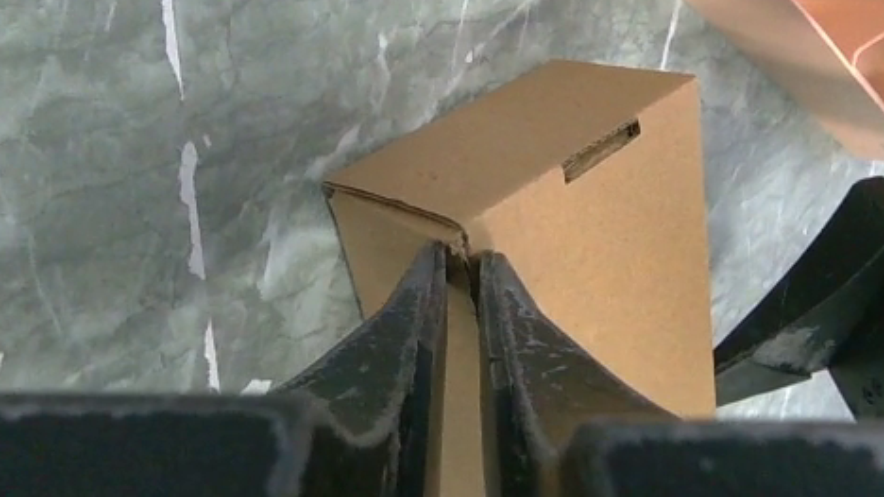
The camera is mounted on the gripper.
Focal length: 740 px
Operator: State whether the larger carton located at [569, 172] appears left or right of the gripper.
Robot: right
